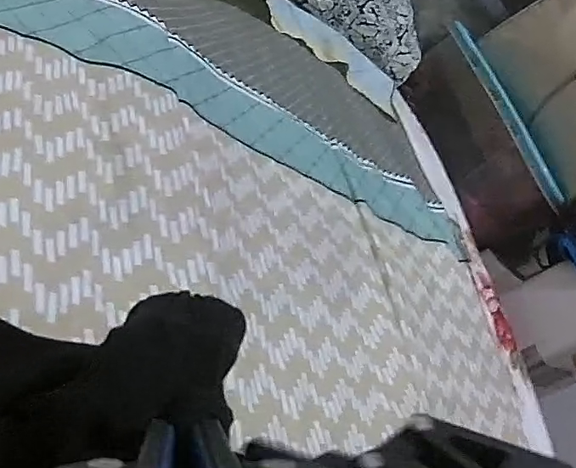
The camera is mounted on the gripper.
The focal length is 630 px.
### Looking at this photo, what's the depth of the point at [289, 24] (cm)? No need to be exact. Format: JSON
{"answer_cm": 77}

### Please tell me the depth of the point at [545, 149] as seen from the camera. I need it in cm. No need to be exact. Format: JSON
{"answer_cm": 95}

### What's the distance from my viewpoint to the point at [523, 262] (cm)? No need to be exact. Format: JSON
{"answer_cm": 100}

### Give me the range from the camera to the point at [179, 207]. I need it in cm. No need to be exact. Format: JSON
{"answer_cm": 40}

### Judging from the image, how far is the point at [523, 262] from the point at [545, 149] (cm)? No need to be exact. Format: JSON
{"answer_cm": 19}

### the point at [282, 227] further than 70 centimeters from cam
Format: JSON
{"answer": false}

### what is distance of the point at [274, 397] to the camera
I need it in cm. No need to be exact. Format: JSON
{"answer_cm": 37}

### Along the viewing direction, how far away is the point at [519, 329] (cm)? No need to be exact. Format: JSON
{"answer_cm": 92}

